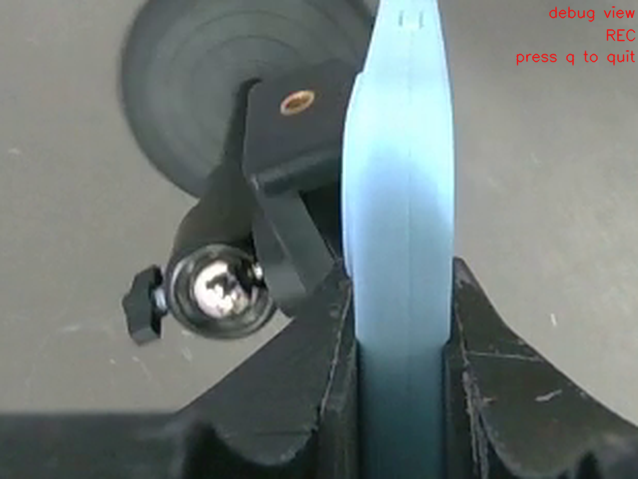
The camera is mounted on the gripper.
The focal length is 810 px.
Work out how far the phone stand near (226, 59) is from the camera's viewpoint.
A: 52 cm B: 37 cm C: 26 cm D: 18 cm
B
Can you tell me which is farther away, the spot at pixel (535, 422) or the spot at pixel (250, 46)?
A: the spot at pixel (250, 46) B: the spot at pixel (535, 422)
A
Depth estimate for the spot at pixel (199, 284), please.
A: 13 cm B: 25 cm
B
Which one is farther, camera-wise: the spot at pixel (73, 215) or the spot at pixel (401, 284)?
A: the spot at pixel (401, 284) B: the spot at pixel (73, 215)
B
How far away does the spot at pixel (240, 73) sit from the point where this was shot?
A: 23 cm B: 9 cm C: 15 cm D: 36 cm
D
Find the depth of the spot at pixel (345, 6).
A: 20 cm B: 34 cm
B
